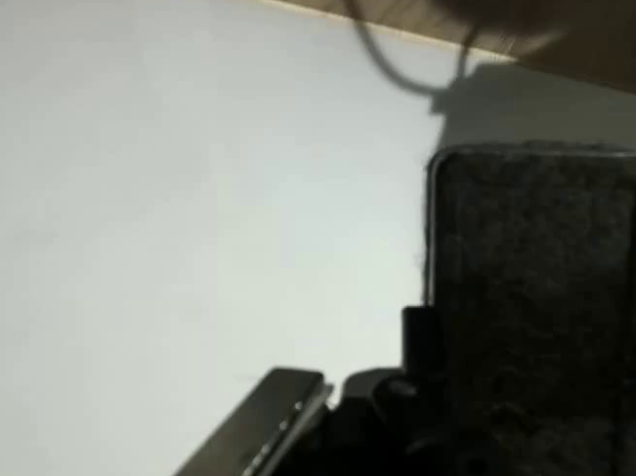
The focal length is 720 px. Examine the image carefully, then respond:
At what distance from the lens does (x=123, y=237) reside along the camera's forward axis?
41.0cm

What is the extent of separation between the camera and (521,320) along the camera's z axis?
15.2 cm

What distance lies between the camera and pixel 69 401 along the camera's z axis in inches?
13.00

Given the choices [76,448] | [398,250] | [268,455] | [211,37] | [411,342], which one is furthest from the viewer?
[211,37]

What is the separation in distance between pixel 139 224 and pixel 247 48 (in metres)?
0.214

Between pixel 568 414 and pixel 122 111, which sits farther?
pixel 122 111

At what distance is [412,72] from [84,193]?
0.838 feet

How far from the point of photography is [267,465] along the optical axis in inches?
3.96

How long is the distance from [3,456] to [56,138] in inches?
9.02

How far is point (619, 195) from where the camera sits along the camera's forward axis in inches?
5.81

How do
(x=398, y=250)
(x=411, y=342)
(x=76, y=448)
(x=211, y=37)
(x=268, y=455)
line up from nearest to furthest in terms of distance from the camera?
(x=268, y=455)
(x=411, y=342)
(x=76, y=448)
(x=398, y=250)
(x=211, y=37)

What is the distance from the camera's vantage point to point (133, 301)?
1.229ft

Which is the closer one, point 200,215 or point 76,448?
point 76,448

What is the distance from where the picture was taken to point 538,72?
0.552 m

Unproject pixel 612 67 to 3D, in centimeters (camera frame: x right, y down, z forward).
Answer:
(23.4, -13.7, 55.3)

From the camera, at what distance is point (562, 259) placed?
0.492ft

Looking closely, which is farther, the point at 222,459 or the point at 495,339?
the point at 495,339

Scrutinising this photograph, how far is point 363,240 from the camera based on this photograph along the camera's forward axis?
0.416 m

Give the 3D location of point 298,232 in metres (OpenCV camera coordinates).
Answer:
(-0.010, -0.003, 0.418)

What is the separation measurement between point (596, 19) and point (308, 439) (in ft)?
1.991

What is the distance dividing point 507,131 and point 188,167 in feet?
0.712

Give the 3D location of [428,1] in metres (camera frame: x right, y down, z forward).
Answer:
(0.098, -0.209, 0.636)

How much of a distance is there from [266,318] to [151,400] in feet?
0.224
